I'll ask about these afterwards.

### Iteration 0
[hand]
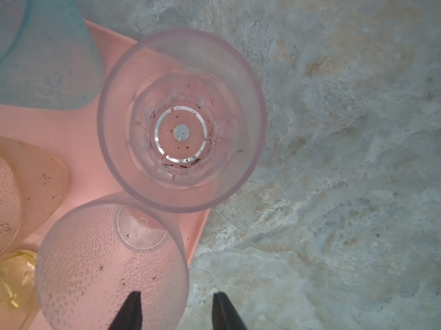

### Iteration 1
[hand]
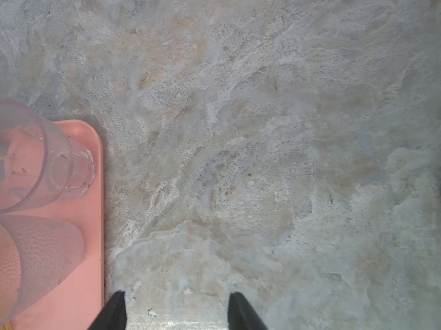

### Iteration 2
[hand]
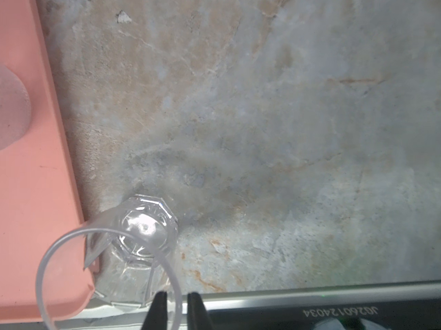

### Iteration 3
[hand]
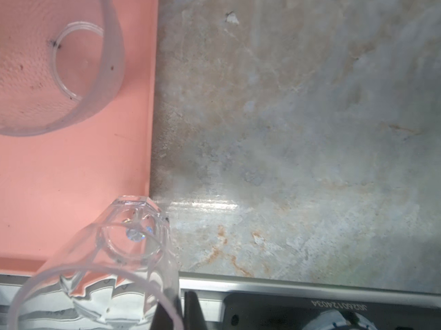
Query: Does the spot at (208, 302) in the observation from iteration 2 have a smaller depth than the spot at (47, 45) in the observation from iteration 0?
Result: No
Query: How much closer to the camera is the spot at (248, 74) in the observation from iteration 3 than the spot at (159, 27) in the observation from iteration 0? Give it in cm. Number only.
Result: 2.6
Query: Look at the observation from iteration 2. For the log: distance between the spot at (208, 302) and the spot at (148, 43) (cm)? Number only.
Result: 17.3
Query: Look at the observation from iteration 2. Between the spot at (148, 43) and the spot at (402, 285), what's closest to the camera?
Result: spot at (148, 43)
